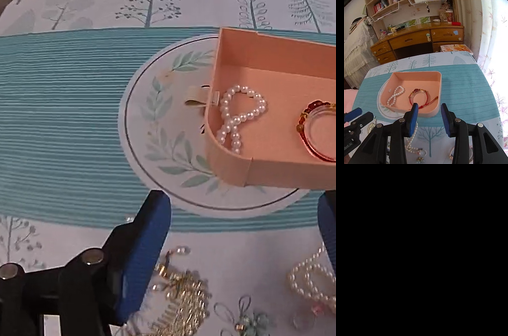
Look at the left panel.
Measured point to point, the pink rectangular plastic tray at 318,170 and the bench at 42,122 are 0.25 meters apart.
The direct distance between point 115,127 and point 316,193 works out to 0.18 meters.
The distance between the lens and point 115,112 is 0.28 meters.
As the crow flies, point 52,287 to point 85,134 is 0.21 meters.
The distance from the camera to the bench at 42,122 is 0.28 meters.
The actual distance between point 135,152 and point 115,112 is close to 0.05 meters.
